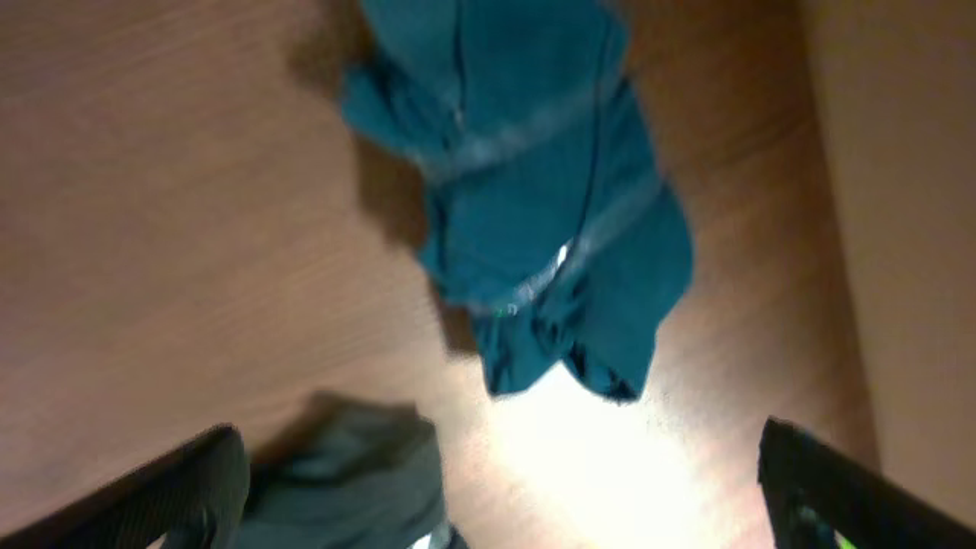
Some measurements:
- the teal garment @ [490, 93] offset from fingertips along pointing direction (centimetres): 16
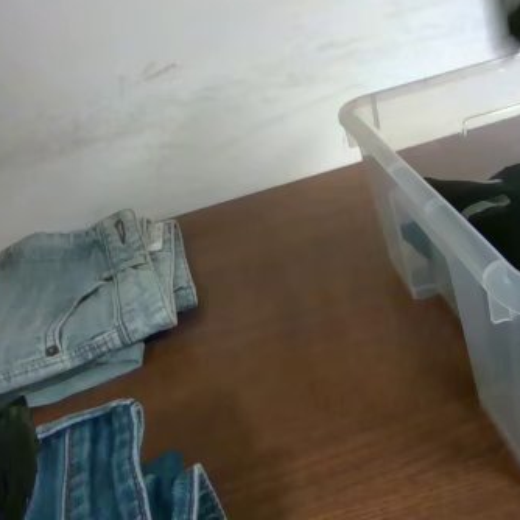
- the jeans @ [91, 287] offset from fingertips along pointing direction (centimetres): 33
